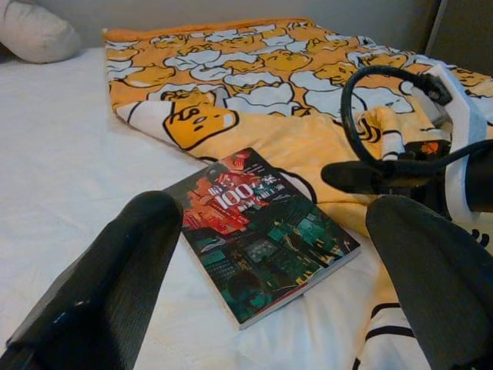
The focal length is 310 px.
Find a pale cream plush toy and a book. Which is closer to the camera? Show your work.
Pale cream plush toy: pixel (40, 38), depth ≈ 83.4 cm
Book: pixel (264, 244), depth ≈ 30.5 cm
Comparison: 30.5 < 83.4
Answer: book
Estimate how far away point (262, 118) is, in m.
0.486
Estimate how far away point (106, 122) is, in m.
0.565
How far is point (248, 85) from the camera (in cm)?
67.5
